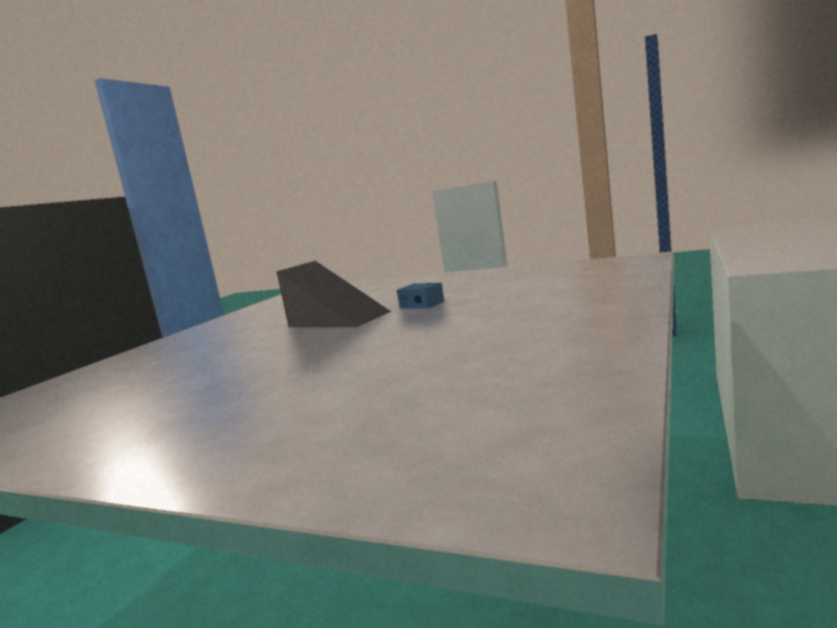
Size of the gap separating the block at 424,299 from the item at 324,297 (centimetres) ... 1.9
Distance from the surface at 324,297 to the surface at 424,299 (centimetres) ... 17.9
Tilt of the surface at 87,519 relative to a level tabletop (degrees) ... 90
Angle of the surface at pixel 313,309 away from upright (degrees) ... 0
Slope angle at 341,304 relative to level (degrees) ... 33
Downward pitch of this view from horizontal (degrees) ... 12
